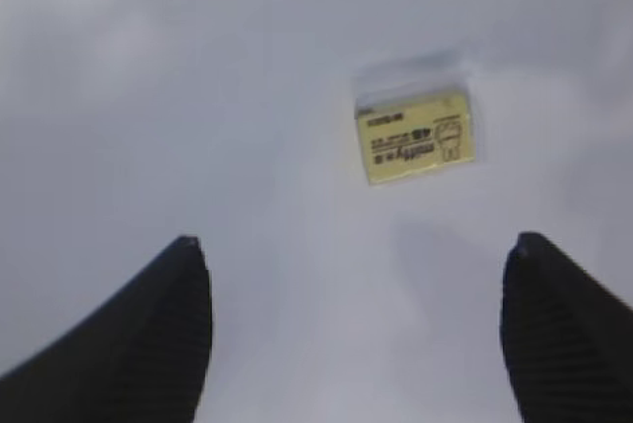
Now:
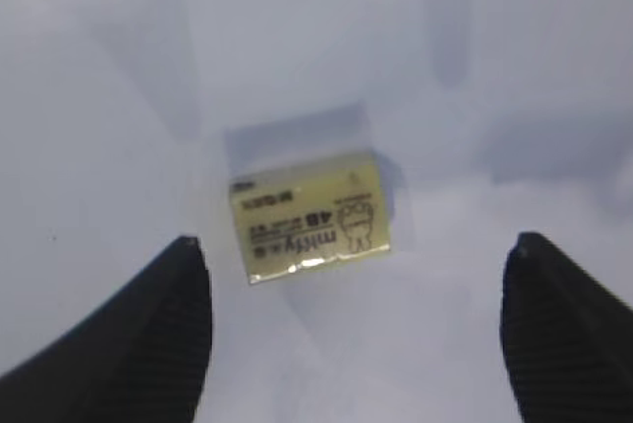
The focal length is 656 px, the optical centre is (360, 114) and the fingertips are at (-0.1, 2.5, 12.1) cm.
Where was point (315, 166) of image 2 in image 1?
[416, 97]
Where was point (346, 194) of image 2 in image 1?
[442, 115]
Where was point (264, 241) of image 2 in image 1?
[381, 150]
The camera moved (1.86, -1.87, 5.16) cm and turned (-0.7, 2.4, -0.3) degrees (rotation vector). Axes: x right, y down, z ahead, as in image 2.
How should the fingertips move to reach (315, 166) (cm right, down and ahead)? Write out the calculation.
Same point in image 1: (416, 97)
Lens distortion: small
With the camera's turn undone = (416, 97) rotated by (0.7, -2.4, 0.3) degrees = (389, 89)
Parallax in y = 89 - 166 = -77 px
Pixels from centre = 89 - 114 = -25 px
Depth = (focal length * move down - pixels from centre * move ahead) / parallax = (656 * (-1.87) - (-25) * 5.16) / (-77) = (-1226.72 - (-129)) / (-77) = -1097.72 / (-77) = 14.3 cm
Right of the camera = (x - centre x) * depth / focal length = (315 - 360) * 14.3 / 656 = -1.0 cm
Down from the camera = (y - centre y) * depth / focal length = (166 - 114) * 14.3 / 656 = 1.1 cm
Offset = (right, down, depth) - fingertips = (-1.0, 1.1, 14.3) - (-0.1, 2.5, 12.1) = (-0.9, -1.4, 2.2) cm
Would the fingertips close on that exact spot? no
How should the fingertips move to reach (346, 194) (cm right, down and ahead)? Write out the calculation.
Same point in image 1: (442, 115)
Lens distortion: small
With the camera's turn undone = (442, 115) rotated by (0.7, -2.4, 0.3) degrees = (414, 107)
Parallax in y = 107 - 194 = -87 px
Pixels from centre = 107 - 114 = -7 px
Depth = (focal length * move down - pixels from centre * move ahead) / parallax = (656 * (-1.87) - (-7) * 5.16) / (-87) = (-1226.72 - (-36.12)) / (-87) = -1190.6 / (-87) = 13.7 cm
Right of the camera = (x - centre x) * depth / focal length = (346 - 360) * 13.7 / 656 = -0.3 cm
Down from the camera = (y - centre y) * depth / focal length = (194 - 114) * 13.7 / 656 = 1.7 cm
Offset = (right, down, depth) - fingertips = (-0.3, 1.7, 13.7) - (-0.1, 2.5, 12.1) = (-0.2, -0.8, 1.6) cm
Would the fingertips close on that exact spot? no
